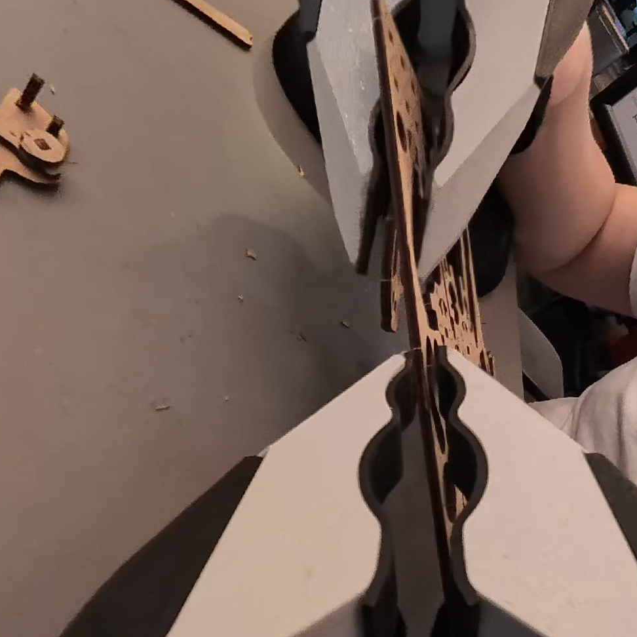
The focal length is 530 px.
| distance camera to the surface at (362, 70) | 0.16 m |
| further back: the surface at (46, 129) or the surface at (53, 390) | the surface at (46, 129) |
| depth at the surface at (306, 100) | 0.29 m |
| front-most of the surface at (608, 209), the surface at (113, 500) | the surface at (113, 500) |
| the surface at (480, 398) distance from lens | 0.11 m |
